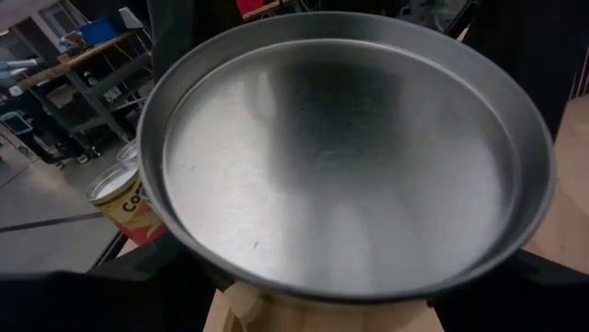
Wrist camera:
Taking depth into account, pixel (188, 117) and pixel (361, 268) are 2.8 in apart.
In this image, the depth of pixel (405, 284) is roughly 2.7 in.
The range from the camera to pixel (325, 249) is 2.9 in.
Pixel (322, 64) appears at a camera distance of 4.6 in.
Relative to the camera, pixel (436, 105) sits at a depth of 4.1 in.
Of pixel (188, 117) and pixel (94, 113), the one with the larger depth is pixel (94, 113).
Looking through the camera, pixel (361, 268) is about 2.8 in away.
